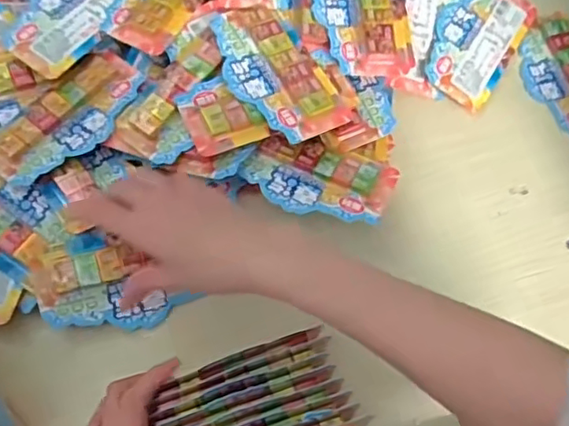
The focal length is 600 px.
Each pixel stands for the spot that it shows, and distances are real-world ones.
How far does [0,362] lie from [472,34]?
514mm

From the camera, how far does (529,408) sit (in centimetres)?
31.5

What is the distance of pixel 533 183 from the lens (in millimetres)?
554

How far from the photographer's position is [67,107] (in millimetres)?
503

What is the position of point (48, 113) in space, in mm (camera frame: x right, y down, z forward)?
(-198, -83, 497)

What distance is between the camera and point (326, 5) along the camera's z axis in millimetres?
552

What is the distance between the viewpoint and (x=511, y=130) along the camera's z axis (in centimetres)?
58.3

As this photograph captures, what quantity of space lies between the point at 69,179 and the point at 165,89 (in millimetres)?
110

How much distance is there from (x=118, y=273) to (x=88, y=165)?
10.0 cm

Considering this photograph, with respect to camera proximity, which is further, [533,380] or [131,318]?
[131,318]

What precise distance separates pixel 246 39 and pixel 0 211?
25.0 centimetres

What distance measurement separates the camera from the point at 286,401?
1.388 ft

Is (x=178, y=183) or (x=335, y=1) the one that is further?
(x=335, y=1)

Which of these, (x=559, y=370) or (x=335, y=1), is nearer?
(x=559, y=370)

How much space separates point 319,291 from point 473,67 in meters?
0.330

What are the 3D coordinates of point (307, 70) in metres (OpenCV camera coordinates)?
(0.018, -0.117, 0.506)

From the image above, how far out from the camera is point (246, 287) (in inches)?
14.89

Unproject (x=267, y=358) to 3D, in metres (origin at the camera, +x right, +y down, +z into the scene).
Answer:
(-0.013, 0.107, 0.432)

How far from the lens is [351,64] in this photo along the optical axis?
0.531 metres

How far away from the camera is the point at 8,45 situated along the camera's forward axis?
50.8 centimetres

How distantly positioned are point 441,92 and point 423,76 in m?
0.023

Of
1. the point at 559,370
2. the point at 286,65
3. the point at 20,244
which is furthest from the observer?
the point at 286,65

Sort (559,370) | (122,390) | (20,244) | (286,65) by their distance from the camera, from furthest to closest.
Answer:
1. (286,65)
2. (20,244)
3. (122,390)
4. (559,370)
